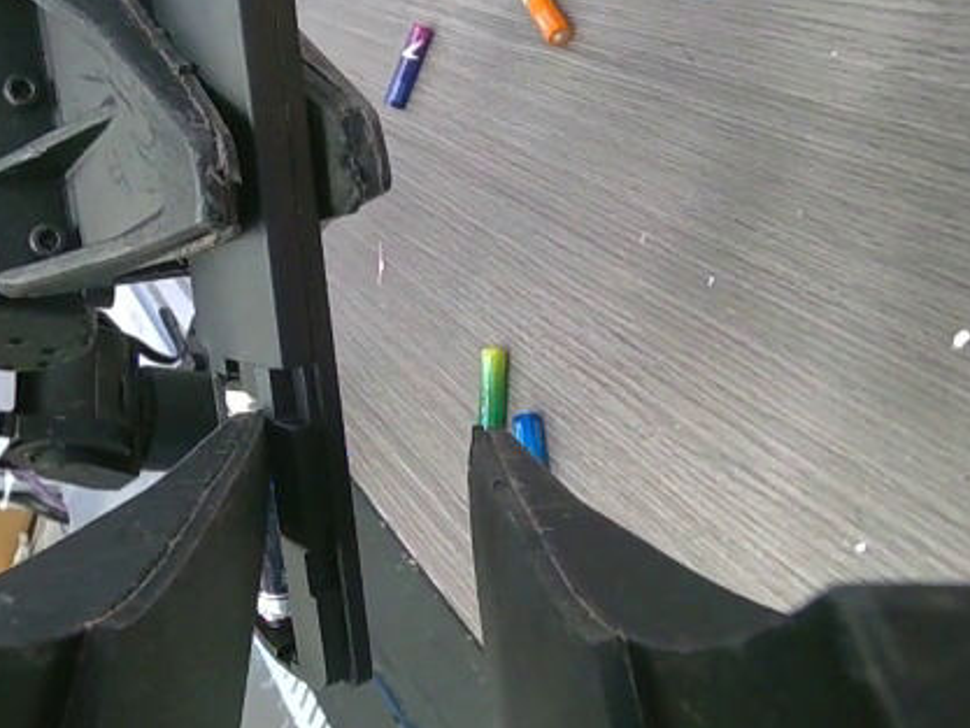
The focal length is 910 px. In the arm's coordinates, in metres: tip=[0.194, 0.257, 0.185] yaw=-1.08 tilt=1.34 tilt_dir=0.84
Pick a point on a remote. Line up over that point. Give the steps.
Remote: at (233, 117)
Spot straight below the gripper: (899, 497)
Error right in the picture ≈ 0.019 m (measured in the arm's xy plane; from this camera angle, the point appears left of the landing spot)
Error up in the picture ≈ 0.038 m
Picture right, in the arm's axes = (cos(yaw), sin(yaw)) = (cos(-1.08), sin(-1.08)) = (0.471, -0.882)
Picture up, in the arm's axes = (-sin(yaw), cos(yaw)) = (0.882, 0.471)
Move = error right · picture right + error up · picture up = 0.019 · (0.471, -0.882) + 0.038 · (0.882, 0.471) = (0.042, 0.001) m
Goal = tip + move = (0.194, 0.257) + (0.042, 0.001) = (0.236, 0.258) m
Length of the move = √(0.042² + 0.001²) = 0.042 m
Lined up to begin with (within 0.02 m)? 0.042 ≥ 0.02, so no
